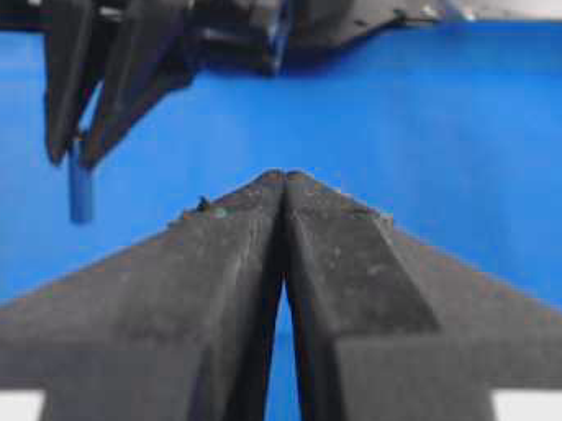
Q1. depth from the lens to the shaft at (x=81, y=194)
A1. 43.6 cm.

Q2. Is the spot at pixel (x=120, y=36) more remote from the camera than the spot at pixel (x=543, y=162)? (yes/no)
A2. No.

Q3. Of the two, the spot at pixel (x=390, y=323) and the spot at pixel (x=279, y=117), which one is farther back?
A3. The spot at pixel (x=279, y=117).

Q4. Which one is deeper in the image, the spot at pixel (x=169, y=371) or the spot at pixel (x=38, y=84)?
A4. The spot at pixel (x=38, y=84).

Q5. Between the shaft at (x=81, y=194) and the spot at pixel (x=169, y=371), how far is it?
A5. 38.5 cm.

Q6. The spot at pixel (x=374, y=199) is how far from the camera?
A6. 63.1 cm.

